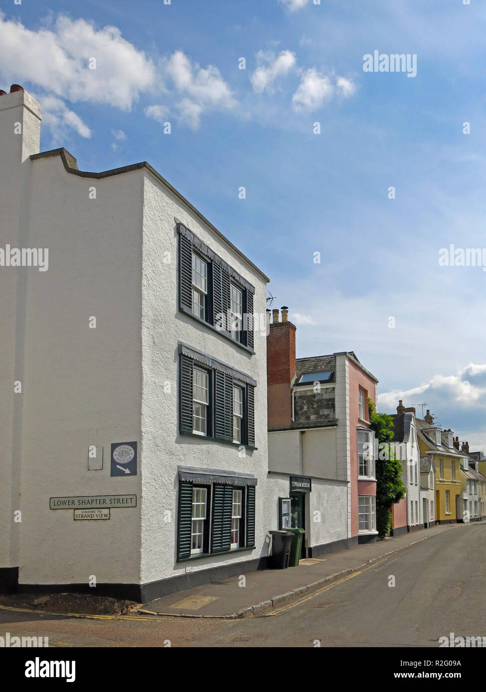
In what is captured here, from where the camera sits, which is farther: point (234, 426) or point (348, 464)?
point (348, 464)

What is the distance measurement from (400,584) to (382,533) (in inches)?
751

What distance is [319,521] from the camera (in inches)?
939

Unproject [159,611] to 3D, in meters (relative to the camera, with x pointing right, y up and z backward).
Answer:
(-1.54, -4.92, -11.91)

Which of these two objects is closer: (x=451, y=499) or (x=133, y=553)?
(x=133, y=553)

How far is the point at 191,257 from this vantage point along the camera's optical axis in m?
16.0

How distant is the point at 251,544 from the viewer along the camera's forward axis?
17.8m

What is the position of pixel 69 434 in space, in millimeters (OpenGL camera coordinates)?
(-3689, -1887, -13641)

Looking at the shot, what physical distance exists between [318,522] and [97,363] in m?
13.1

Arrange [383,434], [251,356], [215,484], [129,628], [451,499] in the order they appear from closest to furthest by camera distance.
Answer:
[129,628] < [215,484] < [251,356] < [383,434] < [451,499]

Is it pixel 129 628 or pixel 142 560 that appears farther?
pixel 142 560

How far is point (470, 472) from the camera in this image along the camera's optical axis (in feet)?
243

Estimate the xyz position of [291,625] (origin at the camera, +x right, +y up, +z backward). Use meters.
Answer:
(0.79, -4.54, -10.45)

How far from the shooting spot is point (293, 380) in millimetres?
31312

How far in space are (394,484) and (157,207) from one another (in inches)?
948

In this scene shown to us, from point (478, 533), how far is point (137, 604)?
95.7 feet

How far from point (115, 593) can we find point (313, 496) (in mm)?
12073

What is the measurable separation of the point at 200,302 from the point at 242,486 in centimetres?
526

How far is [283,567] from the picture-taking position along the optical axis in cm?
1886

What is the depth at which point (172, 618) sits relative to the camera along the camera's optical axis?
11422 mm

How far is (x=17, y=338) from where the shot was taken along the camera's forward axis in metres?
14.4

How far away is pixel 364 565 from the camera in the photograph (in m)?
20.8

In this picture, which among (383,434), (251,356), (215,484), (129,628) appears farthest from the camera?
(383,434)
